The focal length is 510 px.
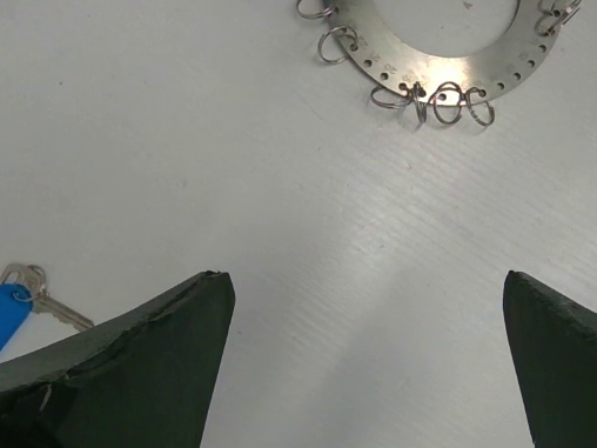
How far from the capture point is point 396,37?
0.910 ft

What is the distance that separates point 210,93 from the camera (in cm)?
28.2

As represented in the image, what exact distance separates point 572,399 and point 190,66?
25.0cm

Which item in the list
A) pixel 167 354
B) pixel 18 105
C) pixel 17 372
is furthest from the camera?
pixel 18 105

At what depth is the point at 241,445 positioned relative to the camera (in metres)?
0.27

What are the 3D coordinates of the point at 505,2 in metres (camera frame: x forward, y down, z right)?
(0.275, -0.126, 0.118)

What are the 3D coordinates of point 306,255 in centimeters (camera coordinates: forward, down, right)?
(27.4, 1.7, 0.5)

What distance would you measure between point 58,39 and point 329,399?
0.782ft

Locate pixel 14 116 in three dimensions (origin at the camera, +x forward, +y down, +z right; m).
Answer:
(0.287, -0.056, -0.146)

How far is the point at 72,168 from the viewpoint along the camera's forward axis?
28.4 cm

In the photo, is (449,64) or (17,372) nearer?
(17,372)

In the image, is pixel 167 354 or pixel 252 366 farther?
pixel 252 366

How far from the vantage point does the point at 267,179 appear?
0.910 ft

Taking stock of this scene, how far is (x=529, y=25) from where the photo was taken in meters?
0.27

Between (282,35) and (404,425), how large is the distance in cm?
22.0

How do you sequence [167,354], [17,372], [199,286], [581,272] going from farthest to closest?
[581,272], [199,286], [167,354], [17,372]

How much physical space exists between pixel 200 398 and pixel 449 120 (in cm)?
20.5

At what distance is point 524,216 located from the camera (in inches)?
10.55

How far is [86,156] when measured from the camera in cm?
28.4

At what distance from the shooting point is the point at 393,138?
10.81 inches

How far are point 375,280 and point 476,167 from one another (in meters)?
0.08

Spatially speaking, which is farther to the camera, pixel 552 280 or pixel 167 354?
pixel 552 280
